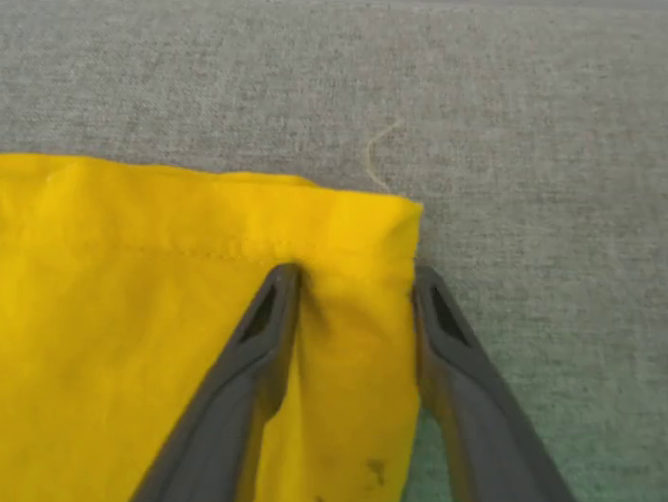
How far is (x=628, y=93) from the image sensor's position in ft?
0.433

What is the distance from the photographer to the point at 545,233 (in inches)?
4.82

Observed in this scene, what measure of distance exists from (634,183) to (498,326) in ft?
0.194

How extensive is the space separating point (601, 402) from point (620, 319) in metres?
0.021

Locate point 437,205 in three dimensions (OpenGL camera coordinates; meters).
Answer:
(0.029, 0.013, -0.127)

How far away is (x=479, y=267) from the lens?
0.394ft

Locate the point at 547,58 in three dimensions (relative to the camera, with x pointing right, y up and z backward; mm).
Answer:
(66, 59, -136)

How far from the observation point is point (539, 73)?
0.134 metres

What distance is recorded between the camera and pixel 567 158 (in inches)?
5.05

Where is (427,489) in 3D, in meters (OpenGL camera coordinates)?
(0.019, -0.049, -0.098)

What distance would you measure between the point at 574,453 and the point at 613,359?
2.4 cm

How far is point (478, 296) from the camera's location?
11.7cm

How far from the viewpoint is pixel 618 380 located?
0.106 m

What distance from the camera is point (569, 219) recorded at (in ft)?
0.406

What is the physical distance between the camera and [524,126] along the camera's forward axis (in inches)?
5.10
